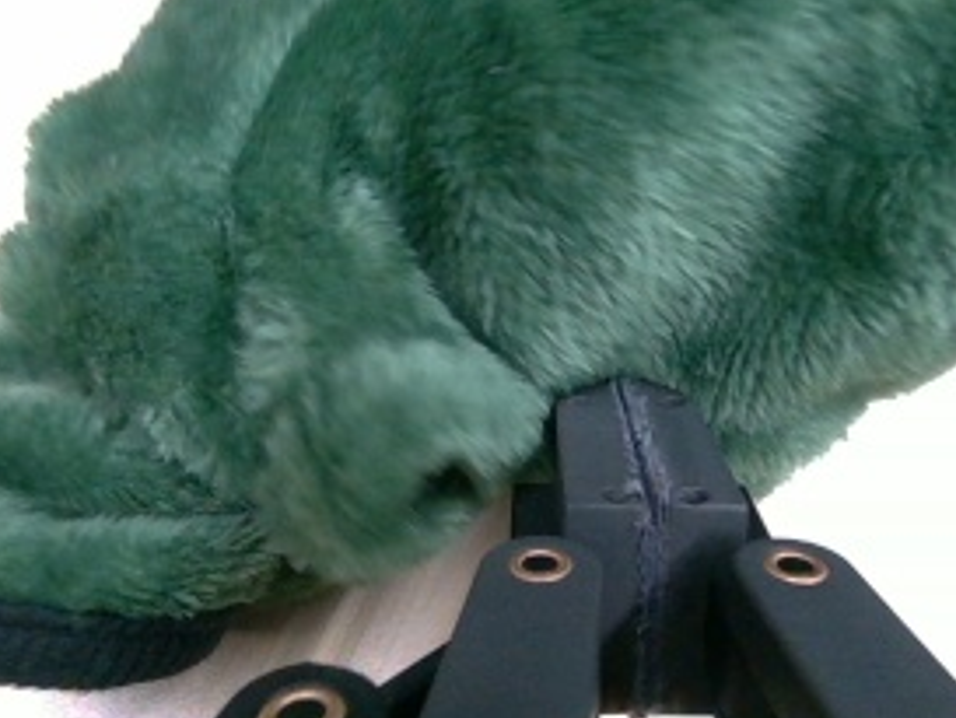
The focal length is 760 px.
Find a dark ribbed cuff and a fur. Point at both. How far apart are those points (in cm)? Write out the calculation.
Dark ribbed cuff: pixel (1, 628), depth ≈ 9.4 cm
Fur: pixel (653, 204), depth ≈ 10.0 cm
Gap across the image ≈ 9.8 cm
Depth gap = 10.0 − 9.4 = 0.6 cm
Straight-line distance = √(gap across the image² + depth gap²) = √(9.8² + 0.6²) = 9.8 cm
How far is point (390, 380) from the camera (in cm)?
9.6
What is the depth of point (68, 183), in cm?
10.4
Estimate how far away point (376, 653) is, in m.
0.11
